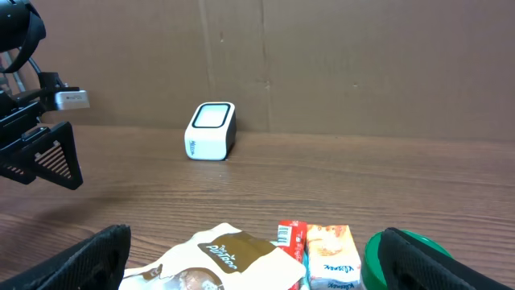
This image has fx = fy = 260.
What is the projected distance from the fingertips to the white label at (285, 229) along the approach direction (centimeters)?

Around 16.5 cm

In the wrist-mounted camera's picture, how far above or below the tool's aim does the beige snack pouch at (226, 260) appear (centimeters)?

15.3 cm down

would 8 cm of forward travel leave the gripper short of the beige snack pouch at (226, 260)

Yes

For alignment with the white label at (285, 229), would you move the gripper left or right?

Right

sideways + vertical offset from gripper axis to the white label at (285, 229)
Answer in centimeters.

3.4 cm right, 14.7 cm down

